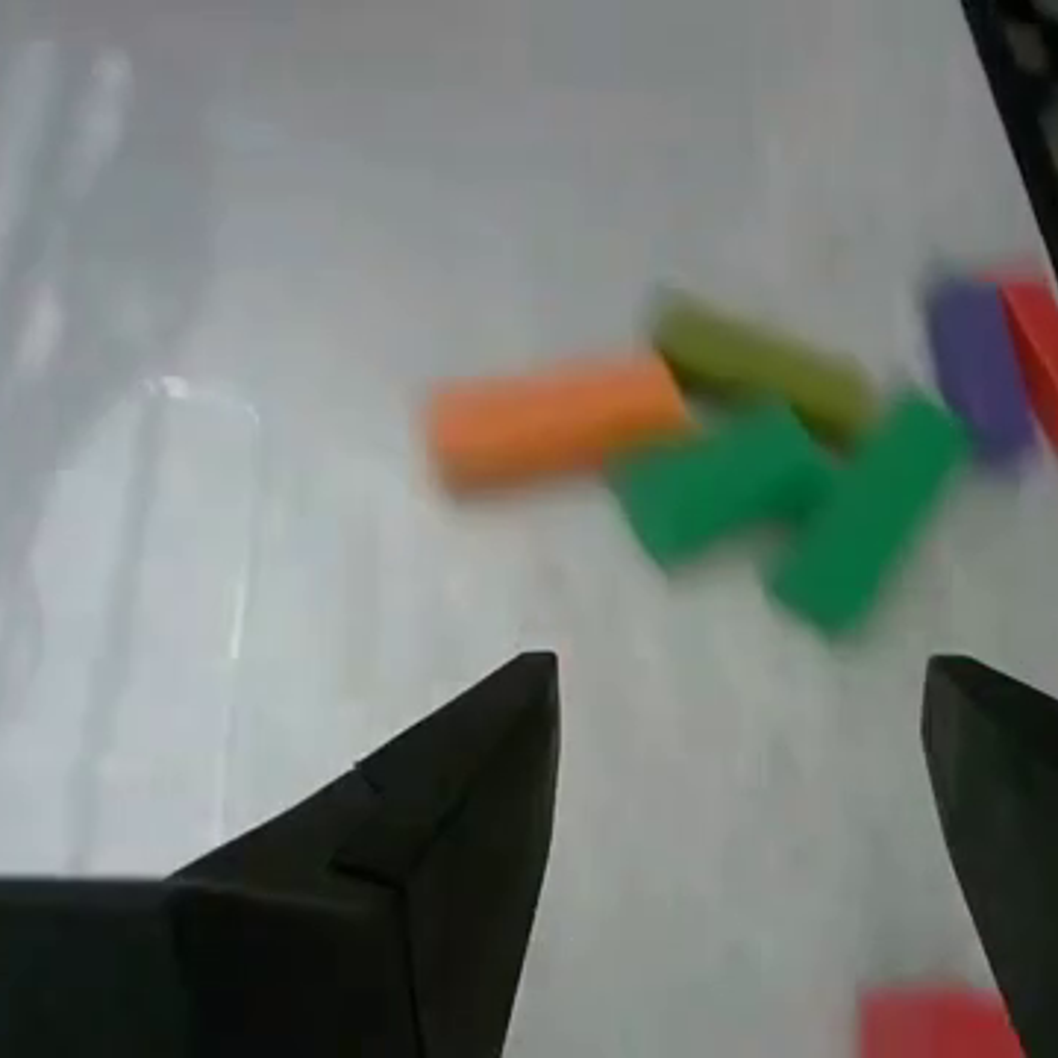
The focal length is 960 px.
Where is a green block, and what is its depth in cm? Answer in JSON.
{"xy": [844, 553], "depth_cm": 27.3}
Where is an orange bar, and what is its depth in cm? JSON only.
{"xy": [524, 427], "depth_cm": 25.7}
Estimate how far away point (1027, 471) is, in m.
0.332
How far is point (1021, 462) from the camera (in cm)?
31.9
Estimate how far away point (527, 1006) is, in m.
0.208
